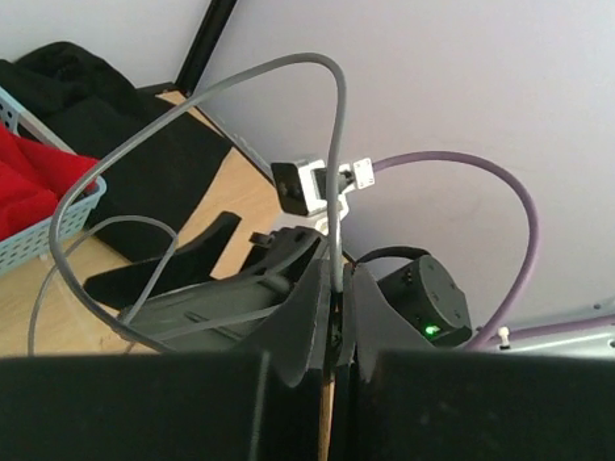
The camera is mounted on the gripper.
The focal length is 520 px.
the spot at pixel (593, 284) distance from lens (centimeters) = 75
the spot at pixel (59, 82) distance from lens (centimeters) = 69
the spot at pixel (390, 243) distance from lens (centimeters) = 91
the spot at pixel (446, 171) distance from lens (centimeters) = 81
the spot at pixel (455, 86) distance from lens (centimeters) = 75
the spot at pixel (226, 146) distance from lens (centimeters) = 89
